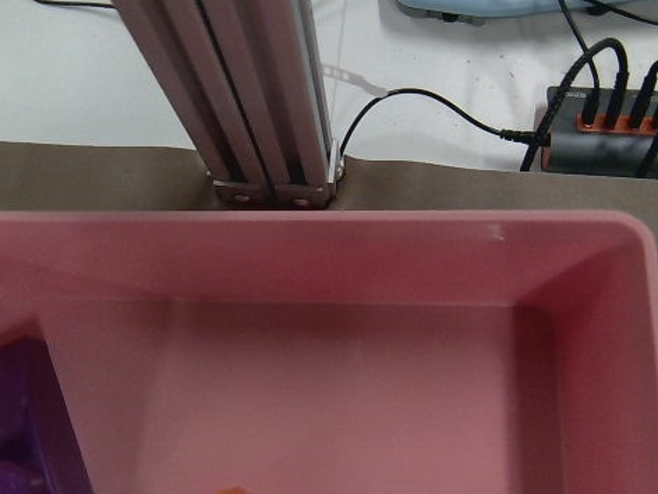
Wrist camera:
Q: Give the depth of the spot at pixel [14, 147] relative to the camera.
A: about 39.3 centimeters
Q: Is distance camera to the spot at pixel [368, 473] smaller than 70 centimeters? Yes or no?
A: yes
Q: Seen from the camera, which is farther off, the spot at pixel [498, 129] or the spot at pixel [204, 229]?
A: the spot at pixel [498, 129]
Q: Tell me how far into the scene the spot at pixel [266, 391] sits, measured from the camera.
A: about 32.9 centimeters
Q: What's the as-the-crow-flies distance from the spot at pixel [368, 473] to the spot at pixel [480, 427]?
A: about 5.9 centimeters
